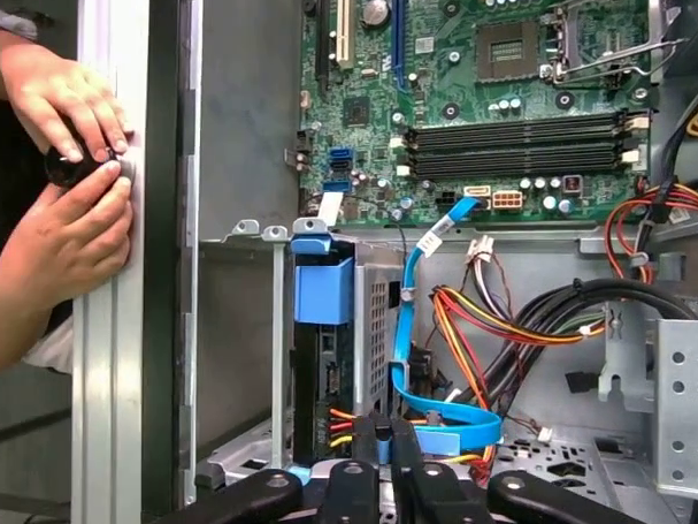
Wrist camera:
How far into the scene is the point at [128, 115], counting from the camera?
roughly 45.1 centimeters
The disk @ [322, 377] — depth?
roughly 20.9 centimeters
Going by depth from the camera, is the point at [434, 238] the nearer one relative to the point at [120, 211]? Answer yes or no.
yes
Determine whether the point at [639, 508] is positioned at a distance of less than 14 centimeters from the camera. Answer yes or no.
no
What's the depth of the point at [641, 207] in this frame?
roughly 28.0 centimeters
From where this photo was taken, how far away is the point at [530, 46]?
roughly 30.4 centimeters
